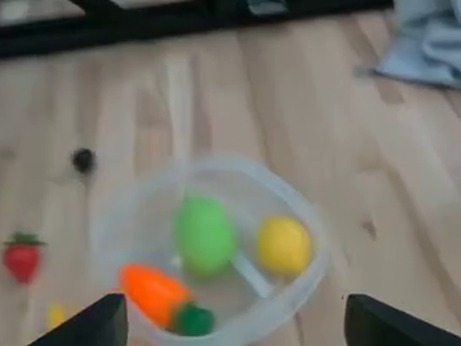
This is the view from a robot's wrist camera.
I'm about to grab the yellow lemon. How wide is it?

I'd put it at 43 millimeters.

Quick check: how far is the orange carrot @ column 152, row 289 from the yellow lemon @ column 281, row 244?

106 millimeters

